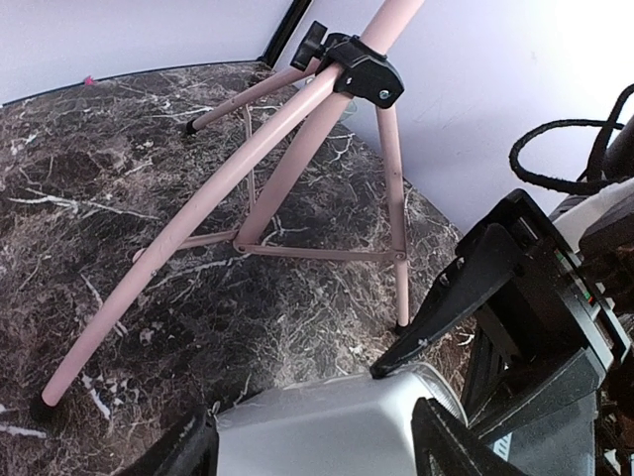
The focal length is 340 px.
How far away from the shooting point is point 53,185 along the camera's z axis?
289 mm

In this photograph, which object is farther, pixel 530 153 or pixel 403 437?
pixel 530 153

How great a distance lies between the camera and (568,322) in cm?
11.3

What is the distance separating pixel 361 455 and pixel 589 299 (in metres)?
0.118

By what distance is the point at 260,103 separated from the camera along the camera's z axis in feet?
1.973

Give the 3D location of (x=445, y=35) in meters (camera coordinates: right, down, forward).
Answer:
(0.291, -0.434, 0.595)

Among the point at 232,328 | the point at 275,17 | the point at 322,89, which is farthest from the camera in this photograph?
the point at 275,17

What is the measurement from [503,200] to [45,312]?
1.087ft

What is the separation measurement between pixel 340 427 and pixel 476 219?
0.746 m

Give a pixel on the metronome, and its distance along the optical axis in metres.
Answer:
(328, 416), 0.114 metres

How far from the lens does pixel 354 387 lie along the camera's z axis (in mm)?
134

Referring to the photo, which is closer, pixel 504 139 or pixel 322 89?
pixel 322 89

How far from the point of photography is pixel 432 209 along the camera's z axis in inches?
27.14

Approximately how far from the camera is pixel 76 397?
19.8 centimetres

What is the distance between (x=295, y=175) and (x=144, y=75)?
1.375ft

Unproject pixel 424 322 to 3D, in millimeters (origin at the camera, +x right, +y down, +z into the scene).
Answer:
(46, 33, 127)

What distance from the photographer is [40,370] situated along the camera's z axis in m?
0.192

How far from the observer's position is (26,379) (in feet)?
0.596
